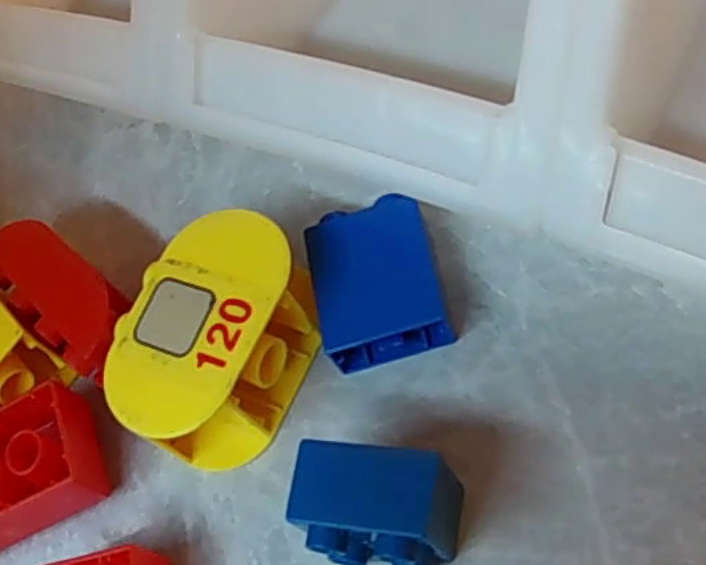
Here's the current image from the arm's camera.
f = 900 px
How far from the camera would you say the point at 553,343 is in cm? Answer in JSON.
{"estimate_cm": 22.3}
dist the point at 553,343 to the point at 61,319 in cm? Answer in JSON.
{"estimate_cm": 13.0}
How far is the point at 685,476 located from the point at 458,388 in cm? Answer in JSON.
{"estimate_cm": 6.1}
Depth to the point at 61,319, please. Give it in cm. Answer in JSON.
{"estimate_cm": 23.3}
